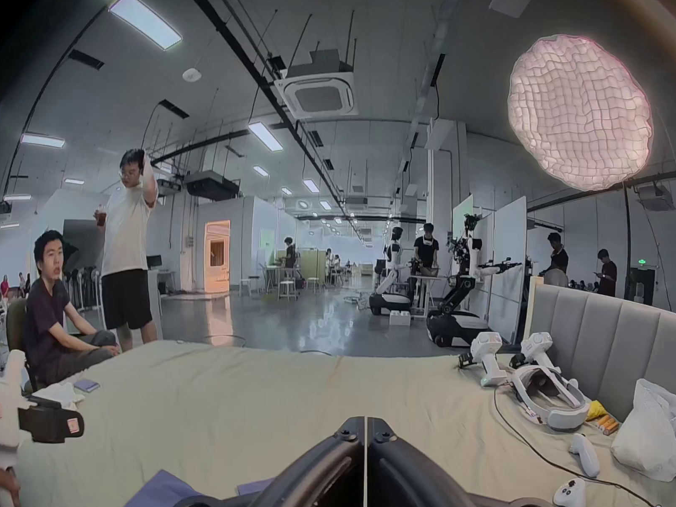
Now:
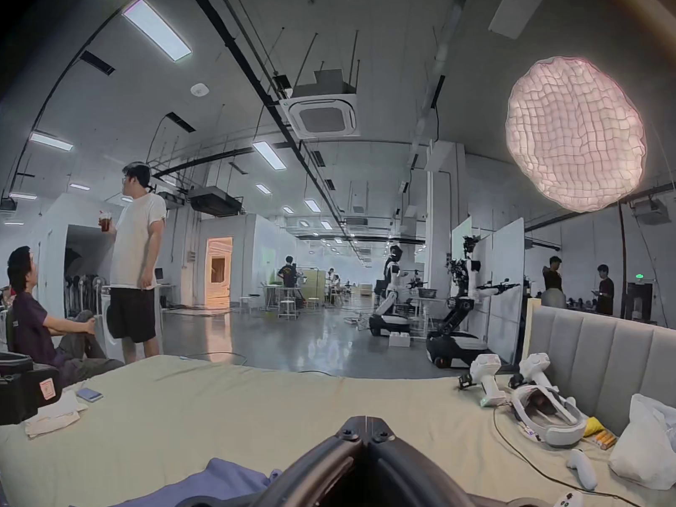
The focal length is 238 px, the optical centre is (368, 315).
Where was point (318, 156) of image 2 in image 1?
[316, 135]
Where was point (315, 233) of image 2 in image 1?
[314, 213]
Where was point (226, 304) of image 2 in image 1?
[225, 287]
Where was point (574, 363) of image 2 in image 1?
[578, 344]
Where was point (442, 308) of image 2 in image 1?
[443, 286]
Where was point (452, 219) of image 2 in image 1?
[453, 197]
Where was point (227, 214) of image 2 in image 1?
[224, 198]
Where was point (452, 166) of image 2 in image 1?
[453, 144]
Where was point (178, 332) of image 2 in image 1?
[179, 317]
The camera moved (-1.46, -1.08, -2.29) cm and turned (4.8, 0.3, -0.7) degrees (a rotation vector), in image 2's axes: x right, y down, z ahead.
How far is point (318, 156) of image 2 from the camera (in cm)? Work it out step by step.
Same point in image 1: (316, 135)
Lens distortion: too large to triangulate
Estimated depth ≈ 574.6 cm
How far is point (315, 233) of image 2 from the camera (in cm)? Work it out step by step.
Same point in image 1: (314, 213)
Lens distortion: too large to triangulate
Estimated depth ≈ 716.3 cm
